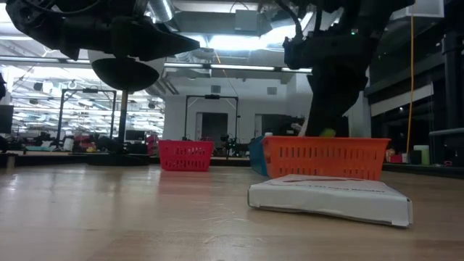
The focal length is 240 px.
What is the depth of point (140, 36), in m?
0.339
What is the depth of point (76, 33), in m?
0.367
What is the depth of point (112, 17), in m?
0.296
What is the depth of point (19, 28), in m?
0.358
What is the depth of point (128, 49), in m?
0.310
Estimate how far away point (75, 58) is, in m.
0.399
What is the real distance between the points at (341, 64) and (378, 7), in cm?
11.7
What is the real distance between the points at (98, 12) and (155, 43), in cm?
13.1
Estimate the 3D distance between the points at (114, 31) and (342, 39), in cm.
28.7
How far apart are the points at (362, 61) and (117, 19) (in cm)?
28.7
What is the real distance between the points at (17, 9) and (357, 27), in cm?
47.9
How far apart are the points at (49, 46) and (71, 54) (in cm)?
5.4
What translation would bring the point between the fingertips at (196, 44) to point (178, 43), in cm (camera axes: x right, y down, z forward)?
-2.3, 0.8, -2.9
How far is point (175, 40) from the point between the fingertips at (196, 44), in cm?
4.3
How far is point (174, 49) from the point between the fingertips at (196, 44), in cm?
4.4
